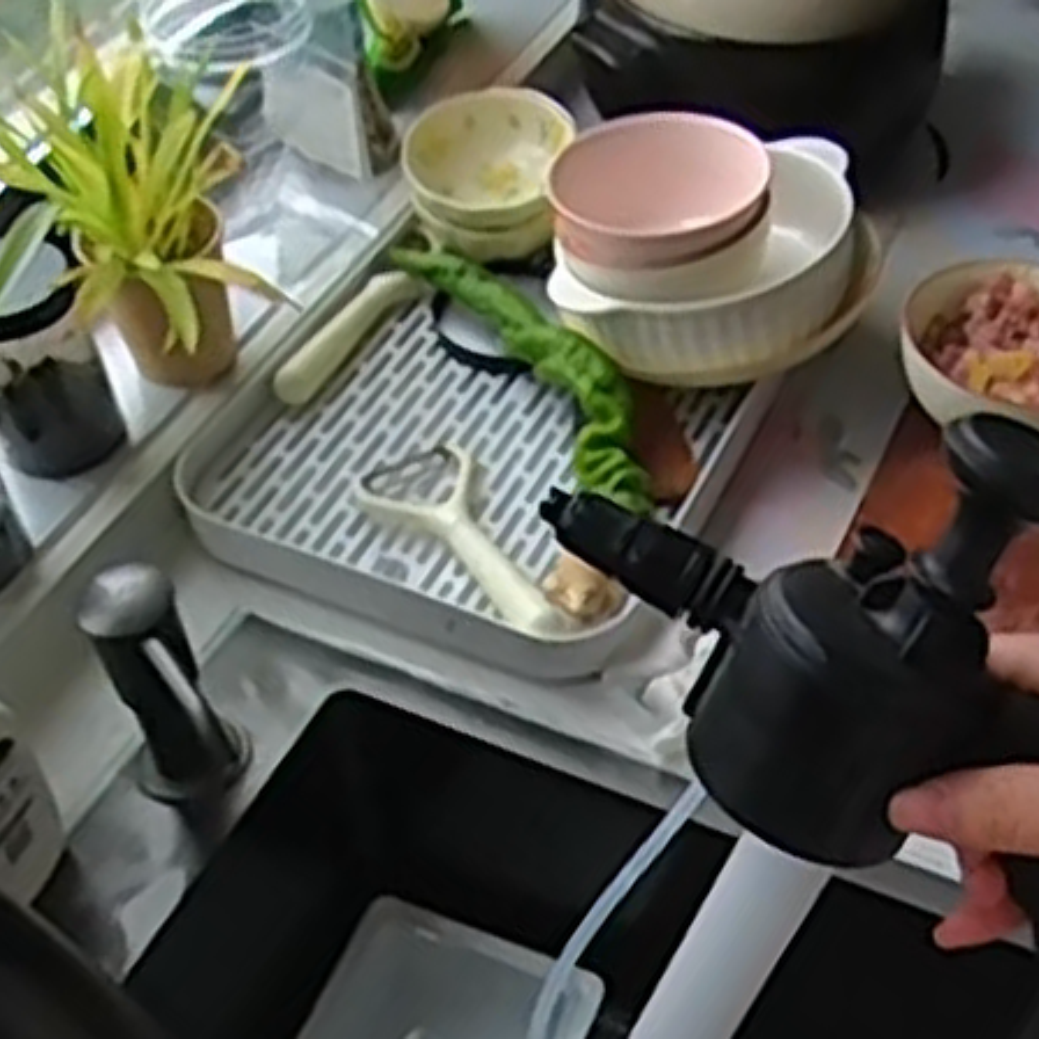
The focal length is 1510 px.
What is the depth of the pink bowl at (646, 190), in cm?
79.3
